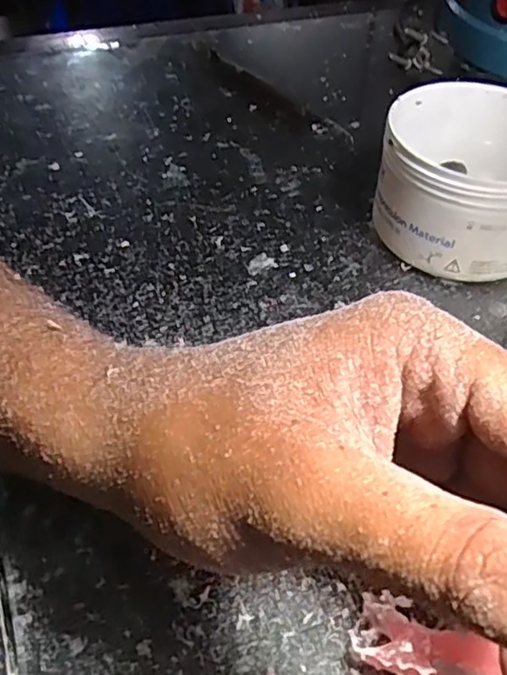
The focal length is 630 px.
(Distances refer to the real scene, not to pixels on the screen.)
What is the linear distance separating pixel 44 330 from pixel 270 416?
0.272 ft

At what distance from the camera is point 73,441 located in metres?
0.163

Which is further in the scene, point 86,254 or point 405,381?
point 86,254

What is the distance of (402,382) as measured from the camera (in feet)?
0.460

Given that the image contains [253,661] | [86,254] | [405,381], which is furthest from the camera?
[86,254]

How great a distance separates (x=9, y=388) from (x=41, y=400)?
1.2 cm

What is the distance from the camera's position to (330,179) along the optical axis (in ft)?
1.192

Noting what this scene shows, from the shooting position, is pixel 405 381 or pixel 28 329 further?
pixel 28 329

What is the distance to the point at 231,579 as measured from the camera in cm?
20.8

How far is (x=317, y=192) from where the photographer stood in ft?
1.160

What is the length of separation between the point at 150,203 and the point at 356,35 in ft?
0.903

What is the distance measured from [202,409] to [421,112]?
0.245m

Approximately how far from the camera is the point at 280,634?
19.9cm

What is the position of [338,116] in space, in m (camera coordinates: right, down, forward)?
(0.057, -0.149, 0.416)

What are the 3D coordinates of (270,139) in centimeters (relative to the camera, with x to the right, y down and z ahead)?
(1.1, -12.4, 39.0)

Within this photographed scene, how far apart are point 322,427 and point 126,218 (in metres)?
0.232

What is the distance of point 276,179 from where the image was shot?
0.359 meters

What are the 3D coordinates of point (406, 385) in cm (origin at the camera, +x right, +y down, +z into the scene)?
(3.5, 1.1, 14.0)

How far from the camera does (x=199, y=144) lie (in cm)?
38.3

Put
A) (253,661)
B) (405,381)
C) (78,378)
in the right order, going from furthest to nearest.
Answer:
(253,661) > (78,378) > (405,381)

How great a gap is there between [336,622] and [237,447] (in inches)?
3.93

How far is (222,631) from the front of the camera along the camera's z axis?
7.82 inches

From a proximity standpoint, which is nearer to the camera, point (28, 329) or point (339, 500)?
point (339, 500)
